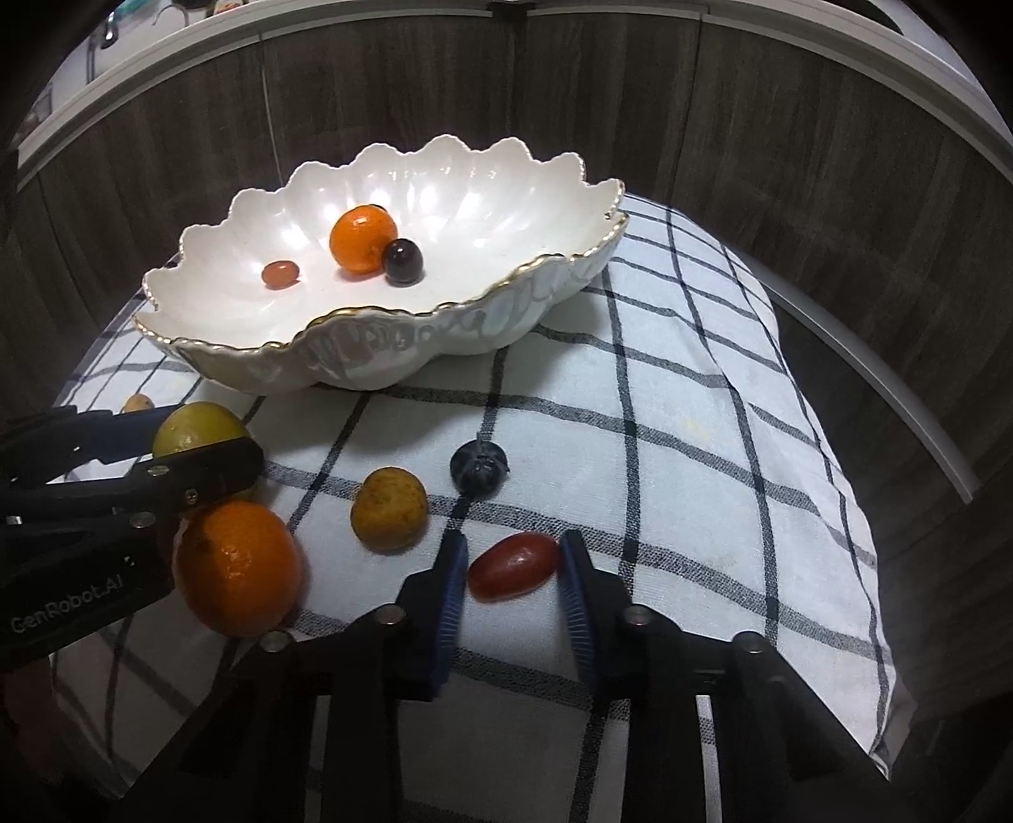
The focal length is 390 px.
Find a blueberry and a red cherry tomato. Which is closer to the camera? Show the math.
Blueberry: pixel (478, 467), depth ≈ 13.6 cm
Red cherry tomato: pixel (515, 565), depth ≈ 11.2 cm
Comparison: 11.2 < 13.6
Closer to the camera: red cherry tomato
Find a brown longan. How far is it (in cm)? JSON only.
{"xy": [388, 508], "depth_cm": 11.5}
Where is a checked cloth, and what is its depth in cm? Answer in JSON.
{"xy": [697, 444], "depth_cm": 15.4}
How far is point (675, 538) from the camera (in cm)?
12.8
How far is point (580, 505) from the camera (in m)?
0.138
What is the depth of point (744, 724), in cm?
4.8
